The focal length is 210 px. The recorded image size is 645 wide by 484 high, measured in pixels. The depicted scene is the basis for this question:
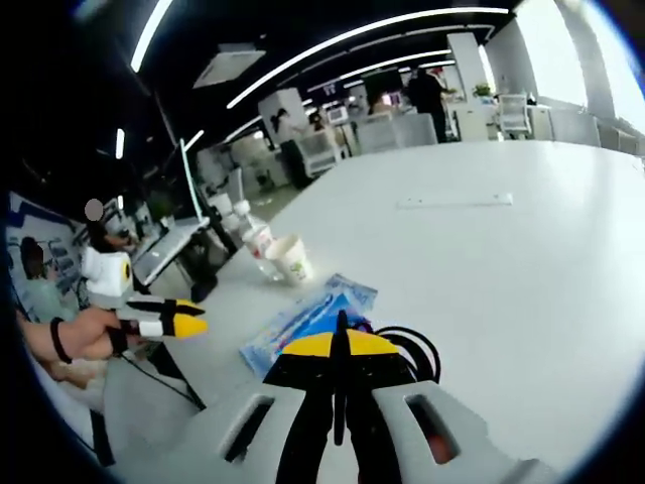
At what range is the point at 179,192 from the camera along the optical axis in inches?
20.81

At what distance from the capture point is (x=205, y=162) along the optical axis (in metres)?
3.944

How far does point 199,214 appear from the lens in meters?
0.502

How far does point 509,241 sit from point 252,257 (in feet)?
2.005

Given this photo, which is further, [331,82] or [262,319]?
[331,82]

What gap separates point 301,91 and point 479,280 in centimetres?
443.4

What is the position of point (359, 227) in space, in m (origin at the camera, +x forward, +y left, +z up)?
(0.503, -0.064, 0.021)

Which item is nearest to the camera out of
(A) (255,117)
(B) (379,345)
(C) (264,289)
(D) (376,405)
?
(D) (376,405)

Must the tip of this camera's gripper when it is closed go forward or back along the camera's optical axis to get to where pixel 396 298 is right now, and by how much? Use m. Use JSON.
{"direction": "forward", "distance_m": 0.170}

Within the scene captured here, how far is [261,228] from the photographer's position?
394 millimetres

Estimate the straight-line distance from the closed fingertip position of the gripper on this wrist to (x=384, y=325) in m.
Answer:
0.166

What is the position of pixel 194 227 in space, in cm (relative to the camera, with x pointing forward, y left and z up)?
(51.0, 38.7, 2.4)

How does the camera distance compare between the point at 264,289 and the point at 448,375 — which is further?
the point at 264,289

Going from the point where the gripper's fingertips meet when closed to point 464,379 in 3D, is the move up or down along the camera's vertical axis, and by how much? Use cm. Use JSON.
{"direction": "down", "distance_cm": 10.1}

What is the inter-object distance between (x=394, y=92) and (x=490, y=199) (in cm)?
310.9

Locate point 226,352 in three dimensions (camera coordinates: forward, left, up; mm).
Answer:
(308, 189, -208)

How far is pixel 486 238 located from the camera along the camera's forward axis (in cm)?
31.5

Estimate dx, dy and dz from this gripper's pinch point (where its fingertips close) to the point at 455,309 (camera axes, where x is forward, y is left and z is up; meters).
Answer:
(0.114, -0.153, -0.042)

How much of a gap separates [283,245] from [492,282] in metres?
0.372

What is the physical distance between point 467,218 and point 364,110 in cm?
343.3

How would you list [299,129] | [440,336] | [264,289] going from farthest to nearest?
[299,129], [264,289], [440,336]

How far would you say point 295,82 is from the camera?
356.9 centimetres

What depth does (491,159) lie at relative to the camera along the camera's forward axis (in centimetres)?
56.0

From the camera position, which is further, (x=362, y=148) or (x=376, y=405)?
(x=362, y=148)

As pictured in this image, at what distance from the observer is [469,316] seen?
22.3 centimetres

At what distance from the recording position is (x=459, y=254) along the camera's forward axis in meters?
0.315

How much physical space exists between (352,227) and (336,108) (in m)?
3.283
